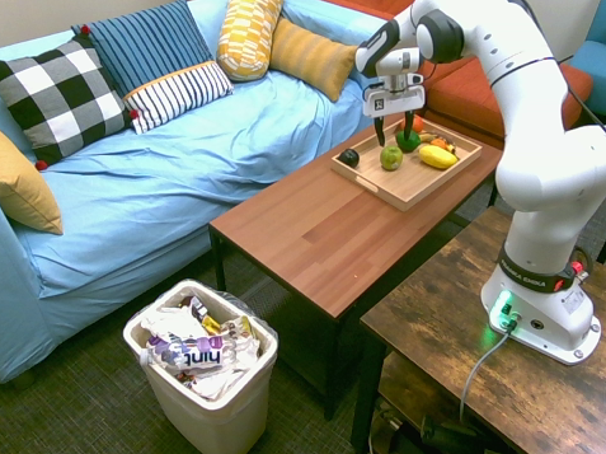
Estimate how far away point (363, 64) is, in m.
1.314
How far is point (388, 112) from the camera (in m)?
1.472
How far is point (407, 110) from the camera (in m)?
1.499
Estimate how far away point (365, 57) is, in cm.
130.3
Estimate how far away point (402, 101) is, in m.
1.482
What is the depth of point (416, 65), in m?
1.333
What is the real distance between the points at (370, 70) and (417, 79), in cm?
22.3
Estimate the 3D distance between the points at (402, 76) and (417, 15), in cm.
33.5
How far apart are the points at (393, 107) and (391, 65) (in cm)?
18.5
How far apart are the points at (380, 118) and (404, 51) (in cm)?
23.0
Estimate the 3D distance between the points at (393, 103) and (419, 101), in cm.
9.4
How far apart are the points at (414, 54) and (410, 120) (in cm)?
25.7
